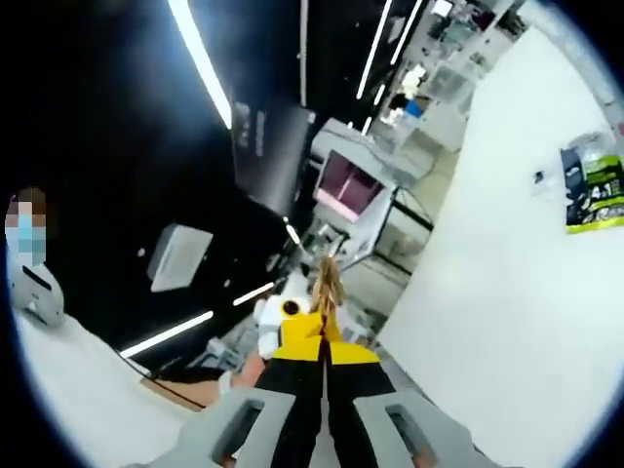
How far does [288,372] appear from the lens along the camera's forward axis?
0.231 feet

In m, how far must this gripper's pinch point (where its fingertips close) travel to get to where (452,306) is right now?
0.250

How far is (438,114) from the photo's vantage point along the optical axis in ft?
6.409

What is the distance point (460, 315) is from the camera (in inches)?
9.70

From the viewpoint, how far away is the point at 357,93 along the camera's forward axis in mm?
3947

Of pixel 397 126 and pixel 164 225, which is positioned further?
pixel 397 126

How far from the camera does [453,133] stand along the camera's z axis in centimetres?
204.9

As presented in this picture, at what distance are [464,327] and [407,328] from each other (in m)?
0.156

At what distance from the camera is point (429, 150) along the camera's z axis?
297.9 cm

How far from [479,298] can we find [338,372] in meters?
0.265

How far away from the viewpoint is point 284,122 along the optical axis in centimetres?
54.4

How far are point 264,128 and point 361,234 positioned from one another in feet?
1.641

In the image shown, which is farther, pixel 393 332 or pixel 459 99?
pixel 459 99

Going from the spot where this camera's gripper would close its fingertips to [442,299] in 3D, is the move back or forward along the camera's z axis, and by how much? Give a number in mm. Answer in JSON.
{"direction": "forward", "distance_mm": 187}

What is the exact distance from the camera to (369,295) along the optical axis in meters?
1.807

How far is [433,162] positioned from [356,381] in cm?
379.3

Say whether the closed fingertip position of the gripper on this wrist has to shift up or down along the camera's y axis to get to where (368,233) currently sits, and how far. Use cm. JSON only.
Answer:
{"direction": "up", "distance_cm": 8.7}

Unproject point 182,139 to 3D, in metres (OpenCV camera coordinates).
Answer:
(-1.466, -1.073, 1.558)

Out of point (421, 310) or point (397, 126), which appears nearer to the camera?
point (421, 310)

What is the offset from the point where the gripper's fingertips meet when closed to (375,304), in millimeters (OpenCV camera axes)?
(459, 507, 1680)

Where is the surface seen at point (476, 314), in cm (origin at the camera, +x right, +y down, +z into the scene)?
(20.9, 9.8, 21.7)

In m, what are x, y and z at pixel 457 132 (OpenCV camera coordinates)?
(1.735, -1.458, 1.991)

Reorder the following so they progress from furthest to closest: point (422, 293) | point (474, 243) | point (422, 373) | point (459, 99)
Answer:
point (459, 99) → point (422, 293) → point (474, 243) → point (422, 373)

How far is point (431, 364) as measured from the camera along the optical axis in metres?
0.240

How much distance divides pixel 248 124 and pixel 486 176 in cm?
74.5

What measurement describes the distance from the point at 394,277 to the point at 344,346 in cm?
184.3

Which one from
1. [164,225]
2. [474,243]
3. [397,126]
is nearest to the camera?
[474,243]
